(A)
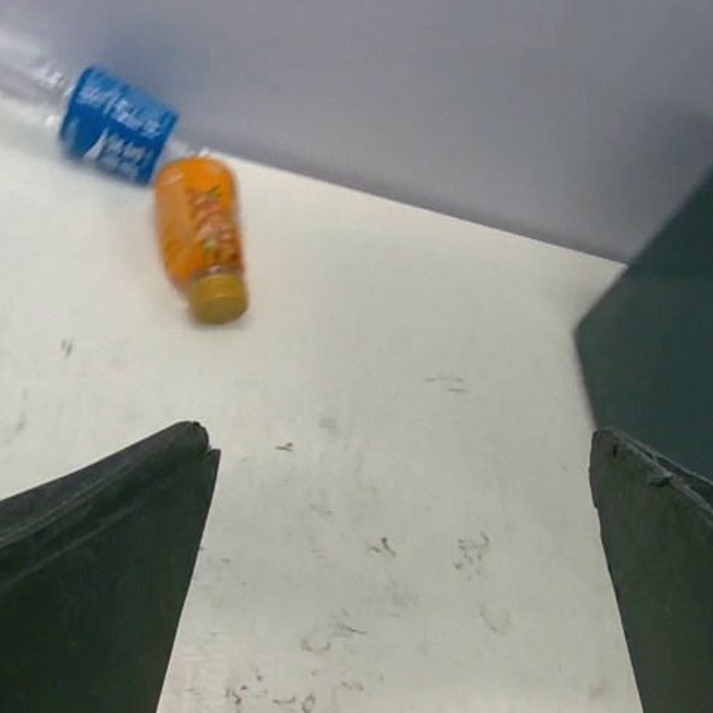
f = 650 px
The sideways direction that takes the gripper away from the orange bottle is right.
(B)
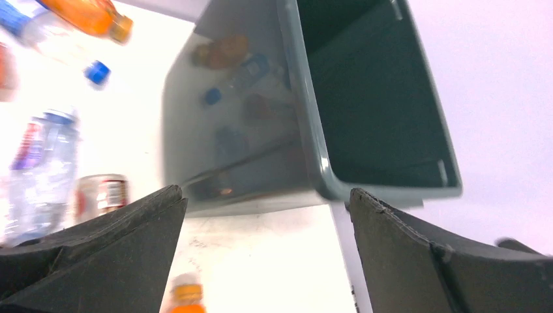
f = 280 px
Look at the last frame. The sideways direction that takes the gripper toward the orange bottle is left.
